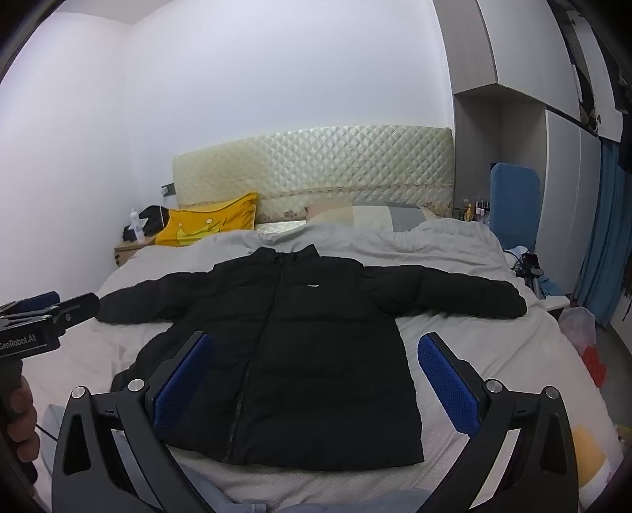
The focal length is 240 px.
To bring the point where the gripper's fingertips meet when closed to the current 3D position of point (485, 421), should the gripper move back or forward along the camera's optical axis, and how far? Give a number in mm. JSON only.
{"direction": "back", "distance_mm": 81}

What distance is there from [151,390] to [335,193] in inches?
50.72

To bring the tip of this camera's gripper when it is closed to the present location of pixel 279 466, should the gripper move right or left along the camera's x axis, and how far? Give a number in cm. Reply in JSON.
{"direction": "left", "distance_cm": 4.7}

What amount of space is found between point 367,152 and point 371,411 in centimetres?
118.2

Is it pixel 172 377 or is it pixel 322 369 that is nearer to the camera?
pixel 172 377

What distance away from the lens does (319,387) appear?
1.122 feet

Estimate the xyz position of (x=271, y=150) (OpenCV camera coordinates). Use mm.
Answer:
(-233, -616, 1208)

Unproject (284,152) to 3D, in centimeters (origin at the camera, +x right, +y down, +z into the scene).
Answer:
(-15.9, -60.2, 120.9)

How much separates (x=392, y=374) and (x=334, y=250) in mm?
534

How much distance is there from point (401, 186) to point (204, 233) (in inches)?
41.41

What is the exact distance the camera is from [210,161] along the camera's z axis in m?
1.244

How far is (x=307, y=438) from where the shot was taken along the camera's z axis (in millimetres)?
258

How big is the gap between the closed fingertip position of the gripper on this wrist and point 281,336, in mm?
355

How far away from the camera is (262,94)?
1.113 meters

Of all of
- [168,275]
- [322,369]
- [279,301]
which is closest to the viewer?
[322,369]

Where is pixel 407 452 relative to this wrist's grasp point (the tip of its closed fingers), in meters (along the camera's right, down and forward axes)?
(0.121, 0.210, 0.098)

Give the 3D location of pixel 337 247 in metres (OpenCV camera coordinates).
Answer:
(0.080, -0.057, 0.849)

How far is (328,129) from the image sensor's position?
113.5cm

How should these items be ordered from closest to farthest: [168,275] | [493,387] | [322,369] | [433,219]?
1. [493,387]
2. [322,369]
3. [168,275]
4. [433,219]

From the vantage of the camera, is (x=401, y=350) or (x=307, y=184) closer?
(x=401, y=350)

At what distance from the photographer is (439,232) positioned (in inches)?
33.62

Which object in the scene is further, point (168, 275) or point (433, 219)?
point (433, 219)

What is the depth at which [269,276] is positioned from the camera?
26.83 inches

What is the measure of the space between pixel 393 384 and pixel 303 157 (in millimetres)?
1172

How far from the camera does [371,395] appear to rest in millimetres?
324

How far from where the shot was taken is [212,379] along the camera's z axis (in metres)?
0.355

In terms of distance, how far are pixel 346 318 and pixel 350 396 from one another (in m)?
0.199
